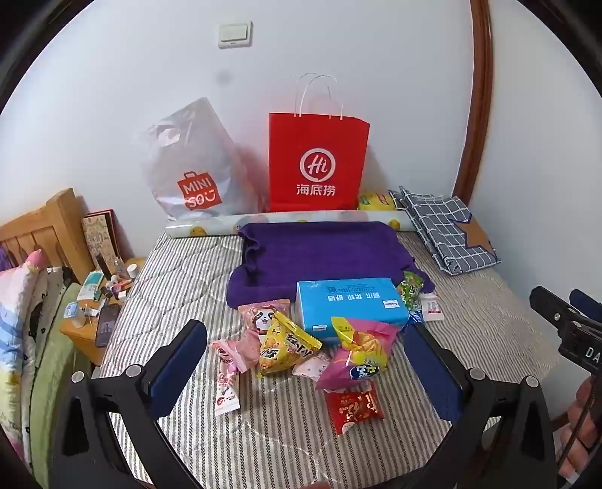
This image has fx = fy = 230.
Query: Give the depth of the point at 471,95 relative to the camera. Report lengths in centimeters.
Result: 50.6 cm
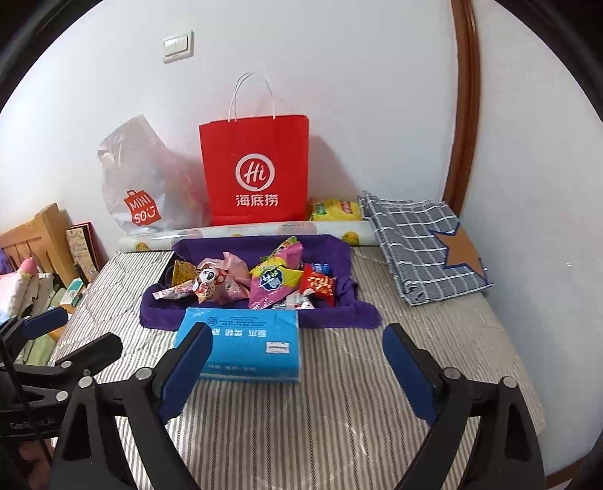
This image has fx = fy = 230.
Query: Give the depth of the point at 113,332 relative to the camera. Report lengths in centimeters.
Result: 29.8 cm
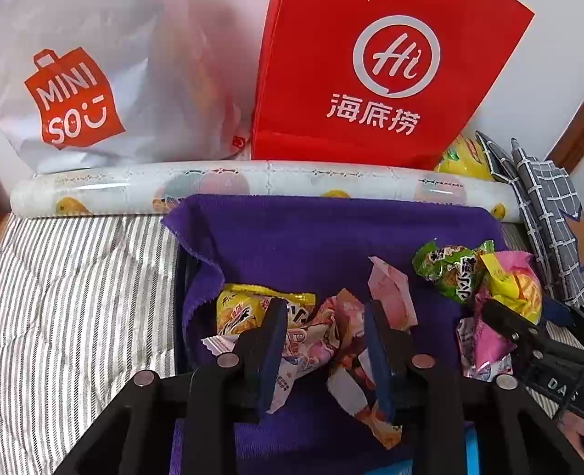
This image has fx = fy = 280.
Query: Give the depth of the point at 281,13 relative to the camera. Report lengths in centimeters.
Result: 16.6 cm
